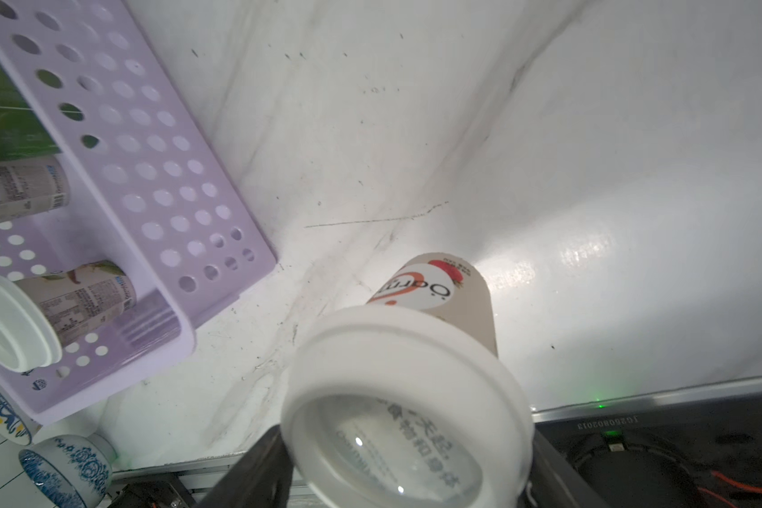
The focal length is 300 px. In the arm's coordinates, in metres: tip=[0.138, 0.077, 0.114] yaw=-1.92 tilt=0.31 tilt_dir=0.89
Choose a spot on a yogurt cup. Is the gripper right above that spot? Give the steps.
Yogurt cup: at (68, 303)
Going straight down, the gripper lands at: (453, 294)
Error right in the image ≈ -0.291 m
Error up in the image ≈ -0.027 m
Image right, in the arm's axes = (cos(yaw), sin(yaw)) = (cos(-1.92), sin(-1.92)) = (-0.342, -0.940)
Image up, in the arm's axes = (-sin(yaw), cos(yaw)) = (0.940, -0.342)
Move = error right × image right + error up × image up = -0.291 × (-0.342, -0.940) + (-0.027) × (0.940, -0.342) = (0.074, 0.283) m
Goal = tip + move = (0.138, 0.077) + (0.074, 0.283) = (0.212, 0.360) m
Length of the move = √(0.074² + 0.283²) = 0.293 m
Lined up (within 0.02 m)? 0.293 ≥ 0.02, so no
